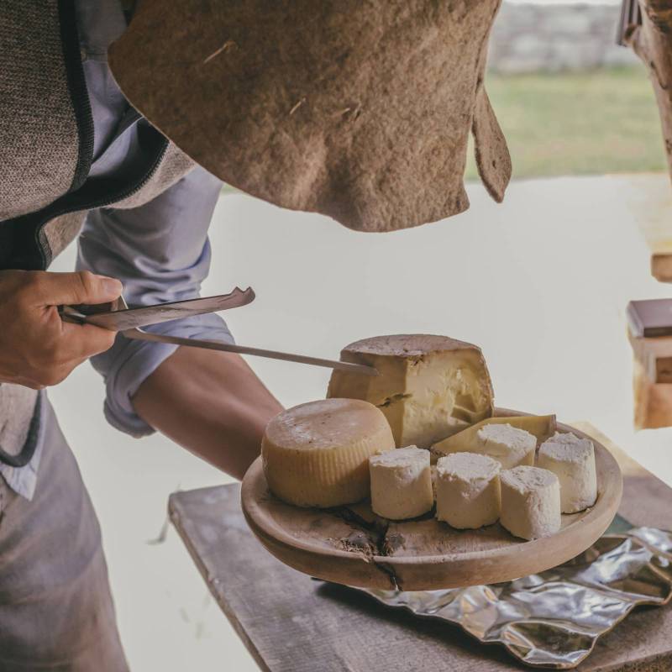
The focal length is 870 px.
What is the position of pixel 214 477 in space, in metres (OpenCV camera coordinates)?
(-0.37, 0.43, 2.66)

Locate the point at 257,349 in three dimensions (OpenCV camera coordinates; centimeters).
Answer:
(-9, 2, 96)

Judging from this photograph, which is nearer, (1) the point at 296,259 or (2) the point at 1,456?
(2) the point at 1,456

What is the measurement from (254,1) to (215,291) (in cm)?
317

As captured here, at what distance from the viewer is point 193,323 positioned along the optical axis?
1220mm

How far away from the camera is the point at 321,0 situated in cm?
53

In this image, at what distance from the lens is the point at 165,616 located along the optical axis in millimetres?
2178

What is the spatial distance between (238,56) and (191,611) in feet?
6.17

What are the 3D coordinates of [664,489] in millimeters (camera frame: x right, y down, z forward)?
(494, 231, 1310)

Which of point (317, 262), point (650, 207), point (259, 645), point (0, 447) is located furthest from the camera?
point (317, 262)

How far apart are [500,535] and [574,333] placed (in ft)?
8.63

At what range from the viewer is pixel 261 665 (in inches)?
38.2

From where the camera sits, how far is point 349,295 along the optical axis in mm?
3756

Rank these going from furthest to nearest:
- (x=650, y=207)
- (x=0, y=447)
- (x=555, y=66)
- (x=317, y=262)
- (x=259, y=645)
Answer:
(x=555, y=66)
(x=317, y=262)
(x=650, y=207)
(x=0, y=447)
(x=259, y=645)

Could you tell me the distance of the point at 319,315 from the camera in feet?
11.7

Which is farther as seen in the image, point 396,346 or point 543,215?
point 543,215

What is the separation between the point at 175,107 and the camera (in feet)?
1.76

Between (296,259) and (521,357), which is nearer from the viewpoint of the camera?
(521,357)

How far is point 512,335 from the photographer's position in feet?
11.1

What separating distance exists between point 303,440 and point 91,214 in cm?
56

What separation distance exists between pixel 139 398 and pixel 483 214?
3663 millimetres

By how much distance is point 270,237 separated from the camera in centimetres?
436

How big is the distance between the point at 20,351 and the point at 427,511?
453 mm
